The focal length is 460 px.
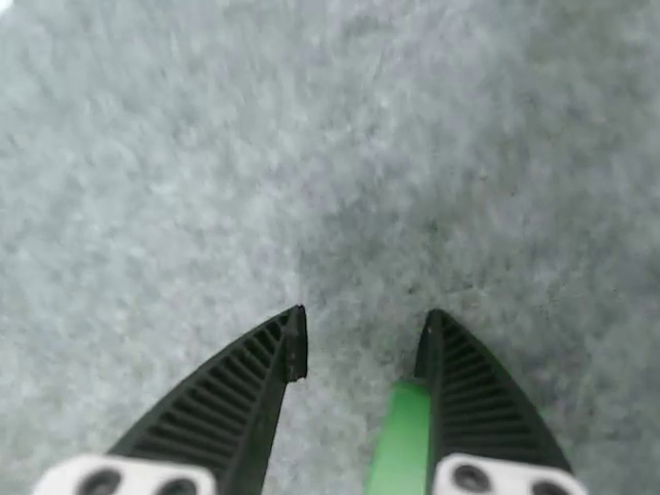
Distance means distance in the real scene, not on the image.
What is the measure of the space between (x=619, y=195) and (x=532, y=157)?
21mm

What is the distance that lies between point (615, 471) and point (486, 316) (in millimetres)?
43

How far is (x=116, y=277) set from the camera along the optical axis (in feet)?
0.51

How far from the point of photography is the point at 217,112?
0.476 ft

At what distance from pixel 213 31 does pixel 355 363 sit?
11.1cm

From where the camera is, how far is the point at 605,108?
0.356 ft

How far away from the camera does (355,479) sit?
4.83 inches

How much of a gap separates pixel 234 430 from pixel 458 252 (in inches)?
2.65

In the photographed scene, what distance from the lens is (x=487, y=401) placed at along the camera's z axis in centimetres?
9.2

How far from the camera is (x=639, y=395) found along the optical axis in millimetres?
103

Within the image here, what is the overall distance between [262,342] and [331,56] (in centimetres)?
8.2

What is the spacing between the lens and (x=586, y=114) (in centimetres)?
11.0

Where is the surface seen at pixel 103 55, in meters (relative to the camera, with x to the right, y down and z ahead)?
(-0.083, -0.068, 0.163)

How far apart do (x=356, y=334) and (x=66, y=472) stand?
7.3 centimetres

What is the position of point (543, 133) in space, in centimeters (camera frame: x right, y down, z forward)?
(4.9, -2.8, 11.3)

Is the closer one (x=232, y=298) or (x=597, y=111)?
(x=597, y=111)

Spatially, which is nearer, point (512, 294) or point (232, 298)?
point (512, 294)

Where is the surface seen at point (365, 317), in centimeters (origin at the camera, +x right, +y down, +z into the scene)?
(0.7, 1.9, 12.5)

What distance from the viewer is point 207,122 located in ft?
0.48

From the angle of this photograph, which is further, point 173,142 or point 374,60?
point 173,142

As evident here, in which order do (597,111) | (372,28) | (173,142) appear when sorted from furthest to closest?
(173,142) → (372,28) → (597,111)

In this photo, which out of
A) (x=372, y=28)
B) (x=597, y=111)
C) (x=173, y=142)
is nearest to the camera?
(x=597, y=111)

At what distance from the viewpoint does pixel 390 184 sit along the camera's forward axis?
4.91 inches
